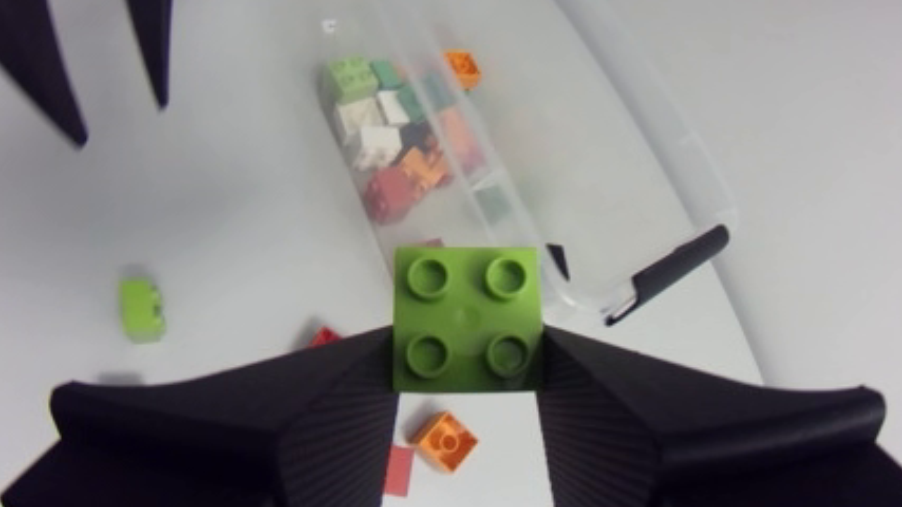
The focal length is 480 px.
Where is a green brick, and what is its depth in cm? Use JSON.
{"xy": [467, 288], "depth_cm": 9.8}
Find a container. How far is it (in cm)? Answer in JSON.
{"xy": [552, 159], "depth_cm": 39.3}
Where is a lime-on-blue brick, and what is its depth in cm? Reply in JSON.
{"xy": [351, 74], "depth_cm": 31.9}
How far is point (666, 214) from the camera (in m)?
0.320
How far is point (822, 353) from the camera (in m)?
0.459
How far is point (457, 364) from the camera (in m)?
0.094
